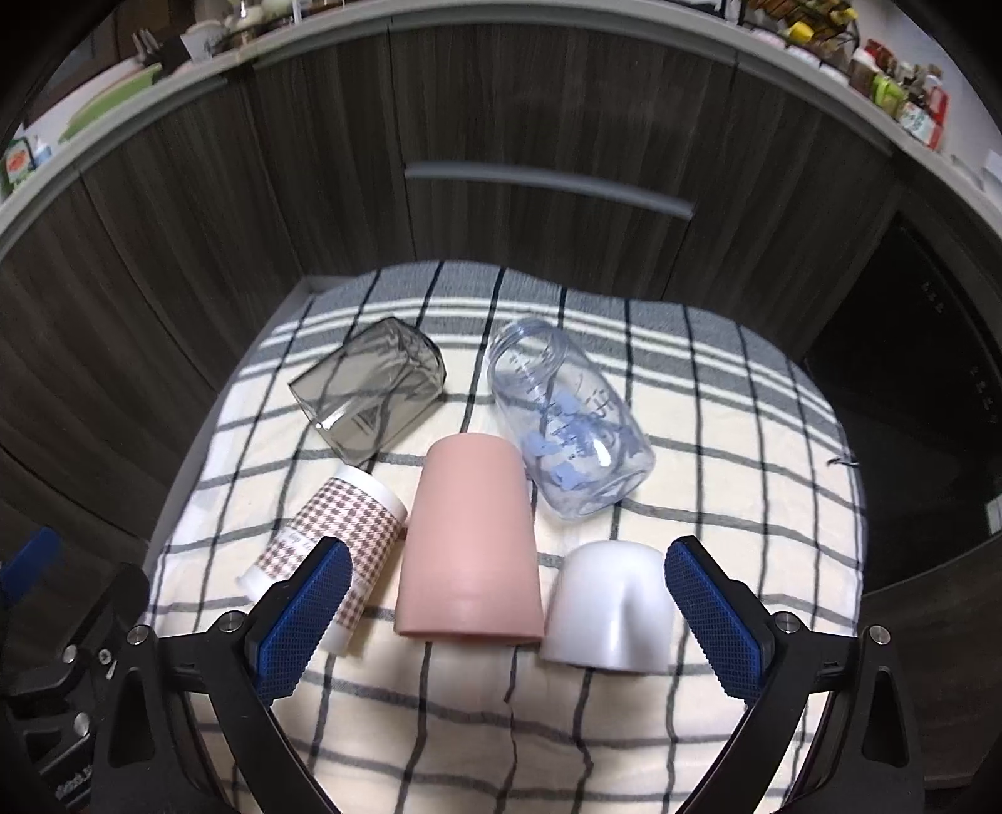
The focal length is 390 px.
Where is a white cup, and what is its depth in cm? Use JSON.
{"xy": [610, 614], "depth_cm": 15.6}
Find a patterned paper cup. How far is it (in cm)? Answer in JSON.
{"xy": [352, 507], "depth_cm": 18.7}
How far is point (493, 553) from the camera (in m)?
0.169
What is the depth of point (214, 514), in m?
0.227
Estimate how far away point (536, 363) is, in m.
0.234
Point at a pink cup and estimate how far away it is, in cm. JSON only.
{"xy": [468, 572], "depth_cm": 16.1}
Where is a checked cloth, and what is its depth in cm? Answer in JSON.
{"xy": [398, 724], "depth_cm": 17.0}
